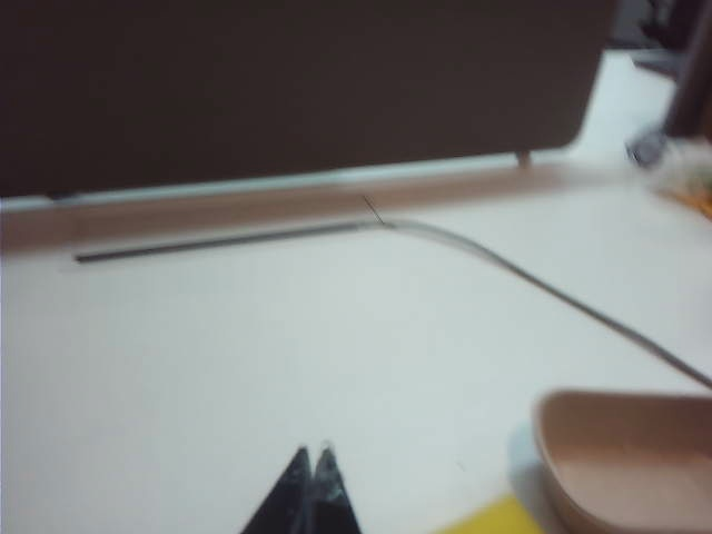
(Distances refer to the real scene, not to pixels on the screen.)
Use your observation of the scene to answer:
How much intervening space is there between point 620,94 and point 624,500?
4.019ft

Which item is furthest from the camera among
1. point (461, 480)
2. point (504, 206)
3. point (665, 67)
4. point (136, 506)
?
point (665, 67)

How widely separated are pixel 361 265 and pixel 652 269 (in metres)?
0.37

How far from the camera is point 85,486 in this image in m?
0.36

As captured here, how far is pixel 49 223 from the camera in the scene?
2.078ft

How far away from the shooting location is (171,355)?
0.47 m

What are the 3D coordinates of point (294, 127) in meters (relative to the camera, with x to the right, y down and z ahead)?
(-0.098, -0.195, 0.699)

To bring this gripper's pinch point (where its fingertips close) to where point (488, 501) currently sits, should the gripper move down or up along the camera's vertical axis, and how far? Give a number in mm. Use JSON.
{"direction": "down", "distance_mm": 131}

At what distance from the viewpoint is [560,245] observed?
2.209 ft

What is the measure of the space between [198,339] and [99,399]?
9.7 centimetres

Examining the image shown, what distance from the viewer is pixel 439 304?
55.3 cm

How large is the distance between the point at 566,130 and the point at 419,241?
38.8 centimetres

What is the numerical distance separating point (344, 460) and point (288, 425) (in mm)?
55

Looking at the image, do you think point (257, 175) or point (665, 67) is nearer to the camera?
point (257, 175)

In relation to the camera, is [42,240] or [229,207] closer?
[42,240]

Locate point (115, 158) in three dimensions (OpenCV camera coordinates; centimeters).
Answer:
(-32.0, -14.1, 64.9)

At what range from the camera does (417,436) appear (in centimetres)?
40.9

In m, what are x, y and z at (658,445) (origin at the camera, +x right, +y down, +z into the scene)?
(0.236, 0.143, 0.409)

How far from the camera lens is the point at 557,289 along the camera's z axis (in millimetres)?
589

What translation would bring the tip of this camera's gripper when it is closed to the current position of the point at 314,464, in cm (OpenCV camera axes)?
(-2.9, 11.0, 28.8)

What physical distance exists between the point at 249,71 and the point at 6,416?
45.4 cm

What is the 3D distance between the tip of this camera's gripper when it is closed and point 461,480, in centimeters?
32.0

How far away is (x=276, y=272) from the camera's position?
1.911ft

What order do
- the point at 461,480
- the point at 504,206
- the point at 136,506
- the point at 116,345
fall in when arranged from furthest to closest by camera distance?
the point at 504,206, the point at 116,345, the point at 461,480, the point at 136,506

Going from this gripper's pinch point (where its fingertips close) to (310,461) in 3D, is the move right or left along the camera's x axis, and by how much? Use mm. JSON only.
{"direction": "left", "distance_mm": 32}

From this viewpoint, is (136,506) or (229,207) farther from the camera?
(229,207)

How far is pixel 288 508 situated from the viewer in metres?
0.08
